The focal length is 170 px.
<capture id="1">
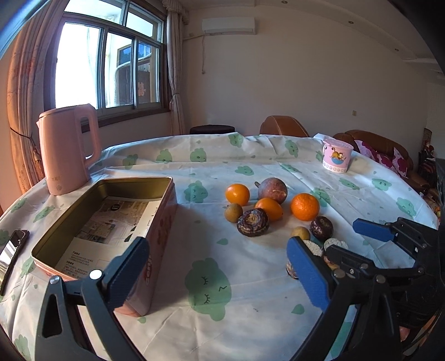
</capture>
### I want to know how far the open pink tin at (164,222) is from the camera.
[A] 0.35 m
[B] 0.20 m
B

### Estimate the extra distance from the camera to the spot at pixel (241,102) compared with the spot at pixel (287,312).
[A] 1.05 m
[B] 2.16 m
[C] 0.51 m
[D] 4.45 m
B

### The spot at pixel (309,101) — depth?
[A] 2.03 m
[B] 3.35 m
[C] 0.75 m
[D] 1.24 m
A

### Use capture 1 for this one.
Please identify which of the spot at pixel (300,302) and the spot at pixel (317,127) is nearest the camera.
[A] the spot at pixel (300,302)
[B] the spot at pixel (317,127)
A

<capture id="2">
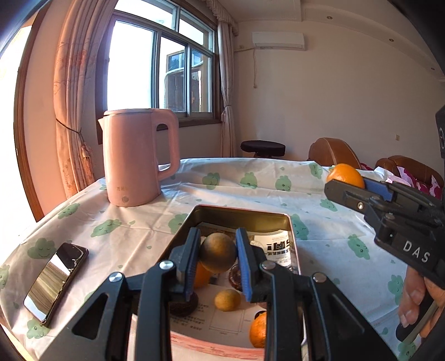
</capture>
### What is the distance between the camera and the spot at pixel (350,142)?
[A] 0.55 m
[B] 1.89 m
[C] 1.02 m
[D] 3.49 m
B

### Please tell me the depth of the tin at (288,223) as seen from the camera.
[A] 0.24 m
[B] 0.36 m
A

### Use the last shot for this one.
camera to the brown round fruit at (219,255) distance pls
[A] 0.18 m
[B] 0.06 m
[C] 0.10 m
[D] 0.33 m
C

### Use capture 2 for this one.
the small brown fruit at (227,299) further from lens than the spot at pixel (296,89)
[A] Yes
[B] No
B

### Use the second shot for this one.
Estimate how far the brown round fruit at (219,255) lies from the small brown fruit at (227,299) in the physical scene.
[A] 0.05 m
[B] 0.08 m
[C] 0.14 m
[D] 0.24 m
B

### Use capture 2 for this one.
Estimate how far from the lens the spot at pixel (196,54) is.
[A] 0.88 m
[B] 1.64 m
B

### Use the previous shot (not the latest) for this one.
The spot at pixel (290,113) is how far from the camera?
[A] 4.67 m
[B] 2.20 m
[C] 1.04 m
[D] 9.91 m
B

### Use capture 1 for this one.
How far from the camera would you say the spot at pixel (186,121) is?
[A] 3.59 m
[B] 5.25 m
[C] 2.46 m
C

